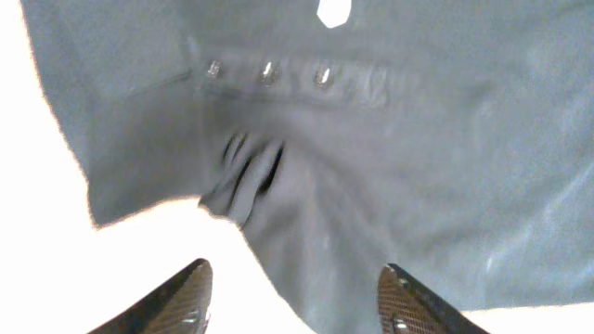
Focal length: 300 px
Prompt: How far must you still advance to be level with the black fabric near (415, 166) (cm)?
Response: I'd say 14.6 cm.

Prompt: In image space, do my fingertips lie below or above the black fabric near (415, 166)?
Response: In the photo, the fingertips are below the black fabric near (415, 166).

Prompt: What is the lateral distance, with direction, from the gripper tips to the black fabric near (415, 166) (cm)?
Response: Estimate: 9.4 cm right.

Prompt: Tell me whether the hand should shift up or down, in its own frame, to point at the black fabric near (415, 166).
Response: Shift down.

